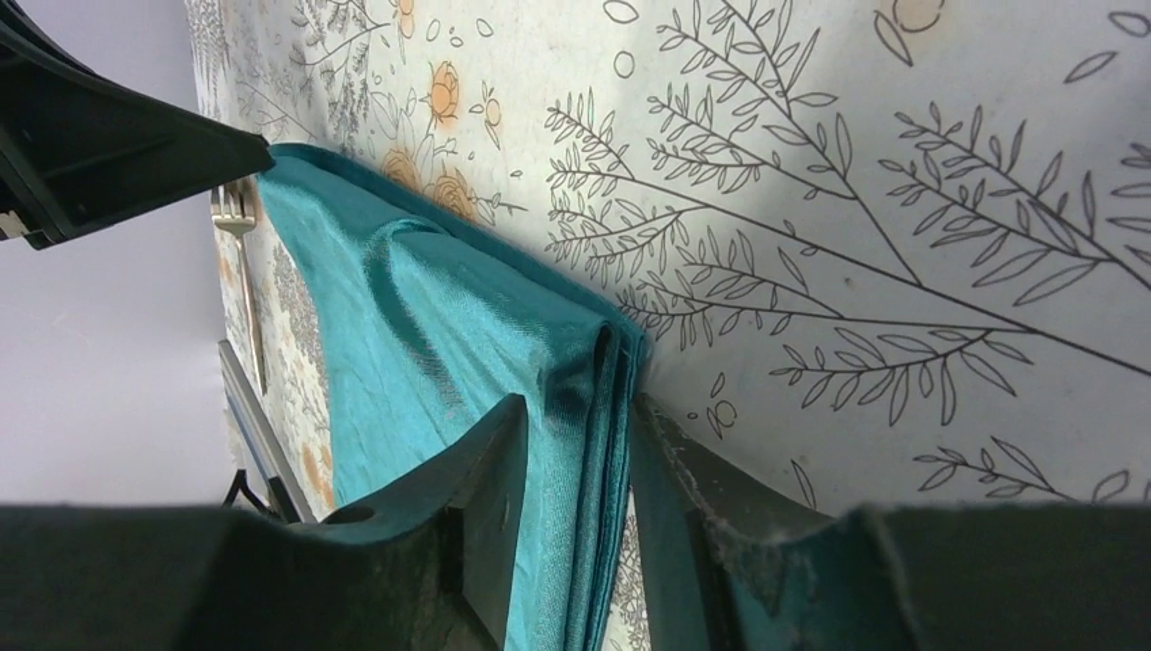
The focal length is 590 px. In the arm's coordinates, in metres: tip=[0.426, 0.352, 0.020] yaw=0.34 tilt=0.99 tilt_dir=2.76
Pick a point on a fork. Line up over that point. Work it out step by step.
Fork: at (234, 210)
Where the gripper would land: (577, 404)
Offset right in the image ≈ -0.380 m
Offset up in the image ≈ 0.026 m
Image right, in the arm's axes = (cos(yaw), sin(yaw)) = (cos(0.34), sin(0.34)) = (0.943, 0.333)
Image up, in the arm's axes = (-sin(yaw), cos(yaw)) = (-0.333, 0.943)
Move = offset right × image right + offset up × image up = -0.380 × (0.943, 0.333) + 0.026 × (-0.333, 0.943) = (-0.367, -0.102) m
New position = tip + move = (0.426, 0.352) + (-0.367, -0.102) = (0.059, 0.250) m
Length of the move = √((-0.367)² + (-0.102)²) = 0.381 m
Already lined up (within 0.02 m)? 0.381 ≥ 0.02, so no
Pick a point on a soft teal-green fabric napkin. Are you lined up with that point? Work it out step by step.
Soft teal-green fabric napkin: at (458, 326)
Where the gripper would land: (577, 404)
Offset right in the image ≈ -0.056 m
Offset up in the image ≈ 0.009 m
Image right, in the arm's axes = (cos(yaw), sin(yaw)) = (cos(0.34), sin(0.34)) = (0.943, 0.333)
Image up, in the arm's axes = (-sin(yaw), cos(yaw)) = (-0.333, 0.943)
Move = offset right × image right + offset up × image up = -0.056 × (0.943, 0.333) + 0.009 × (-0.333, 0.943) = (-0.056, -0.010) m
New position = tip + move = (0.426, 0.352) + (-0.056, -0.010) = (0.370, 0.342) m
Length of the move = √((-0.056)² + (-0.010)²) = 0.057 m
Lined up (within 0.02 m)? 0.057 ≥ 0.02, so no
